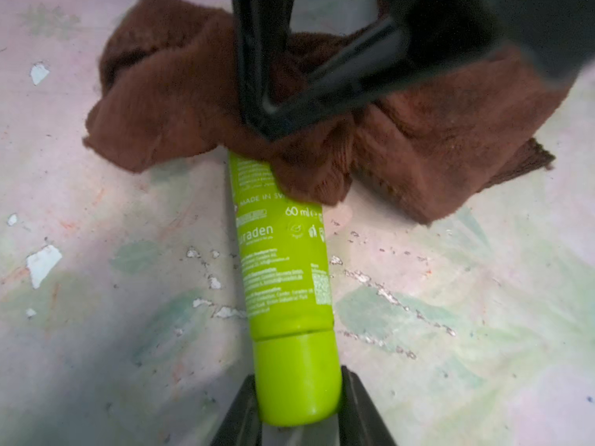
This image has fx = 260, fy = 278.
- A puck slides from the brown cloth @ (440,139) horizontally toward the left border of the image. Will it go over the image's central vertical line?
= yes
- Moving the brown cloth @ (440,139) which way, left or right, would make it less off-centre in the picture?
= left
